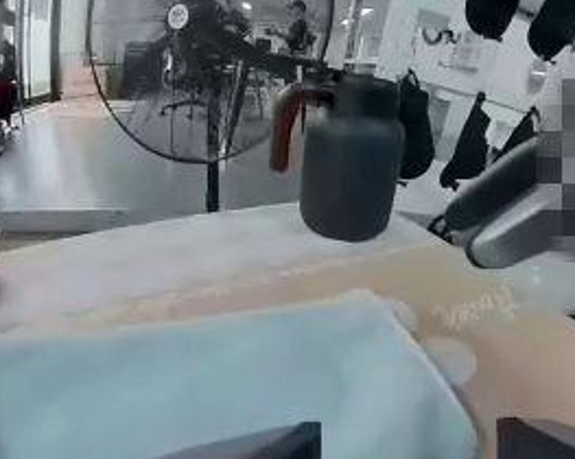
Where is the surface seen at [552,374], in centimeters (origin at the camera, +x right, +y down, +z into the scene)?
(24.8, 14.4, 23.1)

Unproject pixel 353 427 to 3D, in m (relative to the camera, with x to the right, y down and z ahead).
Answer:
(0.038, 0.139, 0.208)

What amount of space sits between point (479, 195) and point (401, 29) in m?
0.704

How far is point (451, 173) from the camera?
834 mm

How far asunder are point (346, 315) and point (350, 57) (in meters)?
1.274

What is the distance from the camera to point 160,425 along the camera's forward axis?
20.9cm

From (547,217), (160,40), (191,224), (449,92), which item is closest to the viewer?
(547,217)

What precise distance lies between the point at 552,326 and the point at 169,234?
1.661 feet

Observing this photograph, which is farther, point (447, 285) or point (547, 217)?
point (447, 285)

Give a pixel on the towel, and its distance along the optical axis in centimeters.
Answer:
(171, 394), 23.2 centimeters

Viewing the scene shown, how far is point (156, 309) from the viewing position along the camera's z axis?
33.0cm

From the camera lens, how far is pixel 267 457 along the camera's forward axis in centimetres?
6.8

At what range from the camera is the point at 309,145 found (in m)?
0.440

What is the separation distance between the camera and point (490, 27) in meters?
0.683

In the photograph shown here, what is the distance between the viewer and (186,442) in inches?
7.84

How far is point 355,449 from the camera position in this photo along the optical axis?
0.628ft

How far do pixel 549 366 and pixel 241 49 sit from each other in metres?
0.987

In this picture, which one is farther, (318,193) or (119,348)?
(318,193)
